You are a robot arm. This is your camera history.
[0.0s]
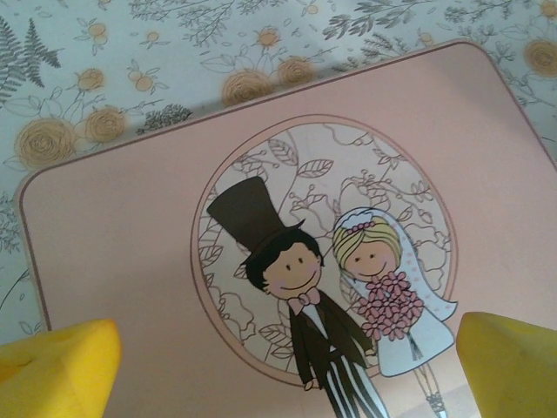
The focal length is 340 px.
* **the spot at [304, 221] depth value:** 149 mm
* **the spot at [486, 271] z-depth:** 151 mm
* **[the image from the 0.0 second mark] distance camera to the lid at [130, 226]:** 142 mm
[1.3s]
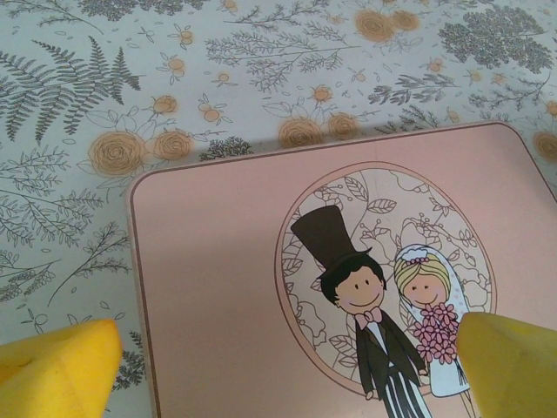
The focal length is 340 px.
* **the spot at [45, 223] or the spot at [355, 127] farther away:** the spot at [355, 127]
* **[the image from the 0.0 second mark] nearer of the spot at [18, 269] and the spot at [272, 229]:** the spot at [272, 229]
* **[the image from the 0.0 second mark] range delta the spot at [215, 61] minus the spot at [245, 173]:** 111 mm
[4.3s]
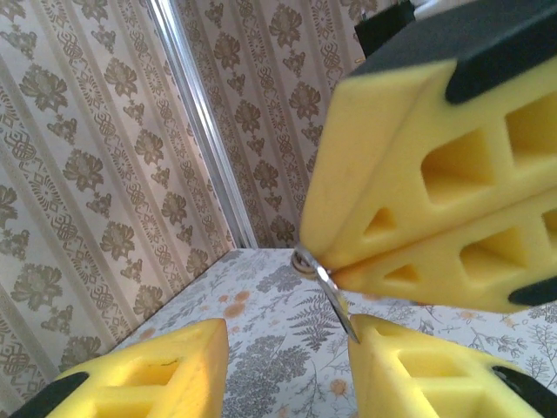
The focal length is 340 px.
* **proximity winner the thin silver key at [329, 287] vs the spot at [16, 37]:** the thin silver key at [329, 287]
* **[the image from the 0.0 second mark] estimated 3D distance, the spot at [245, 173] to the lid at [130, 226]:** 54 mm
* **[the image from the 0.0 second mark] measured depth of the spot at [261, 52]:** 269 mm
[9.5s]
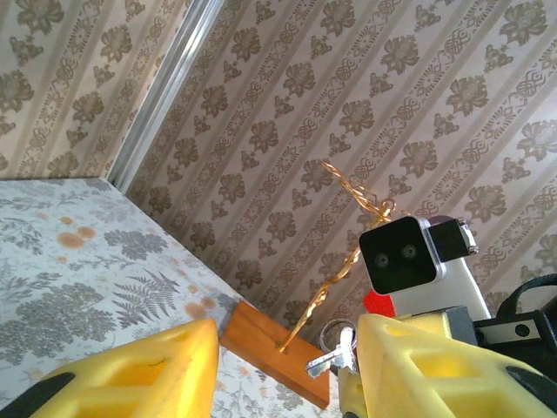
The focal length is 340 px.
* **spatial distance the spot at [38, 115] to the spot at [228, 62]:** 371 mm
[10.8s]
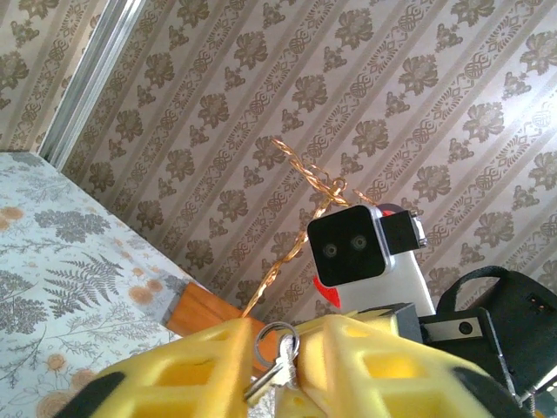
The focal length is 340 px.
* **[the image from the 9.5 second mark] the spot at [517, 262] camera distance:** 594 mm
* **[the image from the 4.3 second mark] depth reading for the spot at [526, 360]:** 343 mm
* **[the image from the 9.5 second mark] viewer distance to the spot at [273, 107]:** 704 mm
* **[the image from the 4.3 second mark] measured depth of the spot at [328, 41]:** 583 mm
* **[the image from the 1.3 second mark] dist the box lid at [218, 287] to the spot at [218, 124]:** 171 mm
